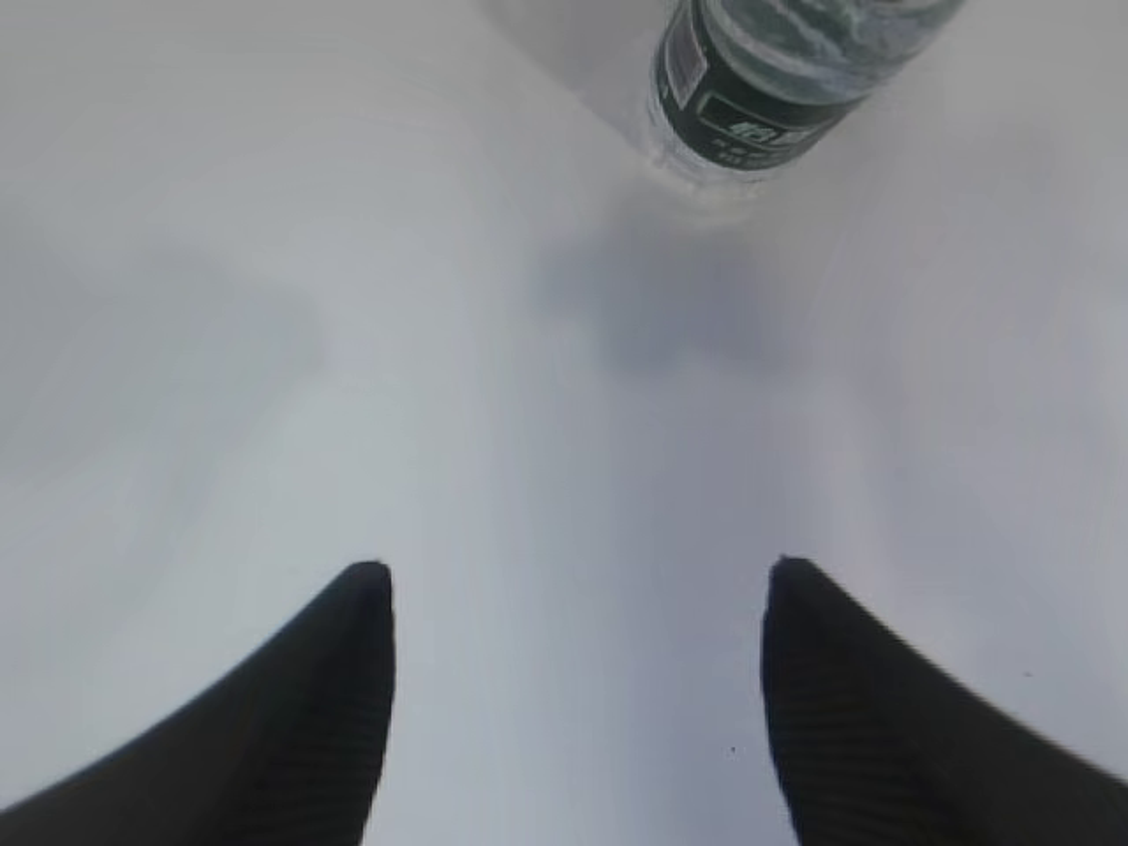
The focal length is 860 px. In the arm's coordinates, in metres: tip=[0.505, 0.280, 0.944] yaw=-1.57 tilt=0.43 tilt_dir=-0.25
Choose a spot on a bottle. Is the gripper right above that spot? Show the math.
Bottle: at (776, 73)
Where the gripper would land: (516, 517)
Gap right in the image ≈ 0.054 m
Gap up in the image ≈ 0.110 m
Image right, in the arm's axes = (cos(yaw), sin(yaw)) = (cos(-1.57), sin(-1.57)) = (0.001, -1.000)
Image up, in the arm's axes = (-sin(yaw), cos(yaw)) = (1.000, 0.001)
Move = gap right × image right + gap up × image up = 0.054 × (0.001, -1.000) + 0.110 × (1.000, 0.001) = (0.110, -0.054) m
Target = tip + move = (0.505, 0.280) + (0.110, -0.054) = (0.615, 0.226) m
Length of the move = √(0.110² + (-0.054)²) = 0.123 m
Lined up (within 0.02 m)? 0.123 ≥ 0.02, so no
